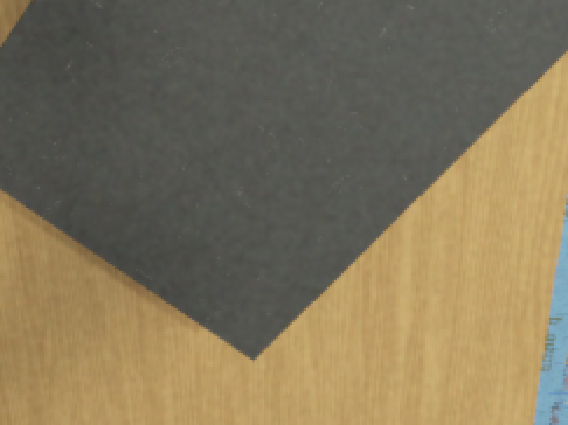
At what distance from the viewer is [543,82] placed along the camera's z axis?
38.3cm

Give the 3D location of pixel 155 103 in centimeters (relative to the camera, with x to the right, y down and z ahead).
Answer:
(-5.6, -4.7, 33.9)

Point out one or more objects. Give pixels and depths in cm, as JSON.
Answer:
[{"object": "box", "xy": [262, 45], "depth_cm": 32.8}]

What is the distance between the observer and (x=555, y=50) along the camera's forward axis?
1.087ft

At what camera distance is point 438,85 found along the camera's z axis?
0.34m

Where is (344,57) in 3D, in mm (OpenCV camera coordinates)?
(25, -65, 331)

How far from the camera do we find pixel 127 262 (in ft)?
1.24

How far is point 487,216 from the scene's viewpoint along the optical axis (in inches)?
16.35

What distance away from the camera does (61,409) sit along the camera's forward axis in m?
0.47

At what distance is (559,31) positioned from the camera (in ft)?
1.07

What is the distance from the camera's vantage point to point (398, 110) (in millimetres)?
342
